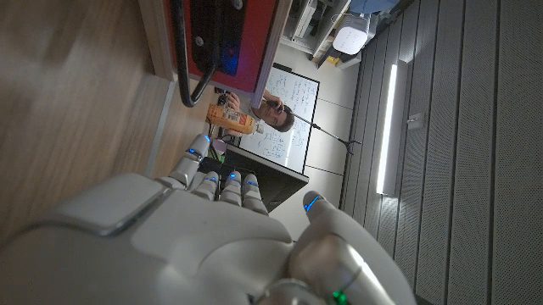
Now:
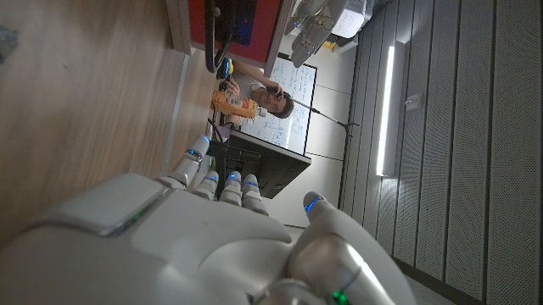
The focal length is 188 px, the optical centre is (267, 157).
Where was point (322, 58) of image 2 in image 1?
[325, 73]
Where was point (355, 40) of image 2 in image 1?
[358, 56]
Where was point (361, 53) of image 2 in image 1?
[364, 70]
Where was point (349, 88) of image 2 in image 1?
[351, 103]
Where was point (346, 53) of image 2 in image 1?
[349, 69]
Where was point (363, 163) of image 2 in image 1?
[363, 180]
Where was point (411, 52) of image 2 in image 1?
[413, 72]
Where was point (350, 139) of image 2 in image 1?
[351, 157]
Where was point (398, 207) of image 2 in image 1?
[398, 225]
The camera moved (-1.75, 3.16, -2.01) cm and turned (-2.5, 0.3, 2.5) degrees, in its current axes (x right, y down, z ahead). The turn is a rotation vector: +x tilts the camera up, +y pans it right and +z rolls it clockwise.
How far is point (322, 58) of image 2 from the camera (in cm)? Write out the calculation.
In image 1: (325, 73)
Lens distortion: small, but non-square pixels can throw off triangulation
Estimated depth: about 261.2 cm
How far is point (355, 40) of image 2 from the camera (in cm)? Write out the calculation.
In image 1: (358, 56)
Lens distortion: small, but non-square pixels can throw off triangulation
Estimated depth: about 253.9 cm
